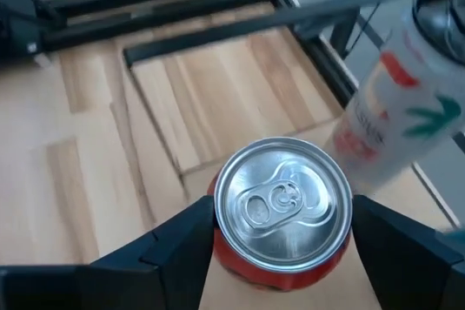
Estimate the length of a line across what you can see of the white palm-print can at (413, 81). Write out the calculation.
Actual span ≈ 5.2 cm
Opposite edges: (384, 44), (455, 132)
Span in pixels = sqrt((455 - 384)^2 + (132 - 44)^2) = 113 px
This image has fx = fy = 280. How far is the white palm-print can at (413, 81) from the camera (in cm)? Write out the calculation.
Distance = focal length * actual span / span in pixels = 280 * 5.2 / 113 = 12.9 cm
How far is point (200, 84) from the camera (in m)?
0.337
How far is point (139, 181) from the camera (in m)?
0.281
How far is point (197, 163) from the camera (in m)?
0.293
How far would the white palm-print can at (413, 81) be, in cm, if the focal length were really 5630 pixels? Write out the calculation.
Distance = focal length * actual span / span in pixels = 5630 * 5.2 / 113 = 259.1 cm
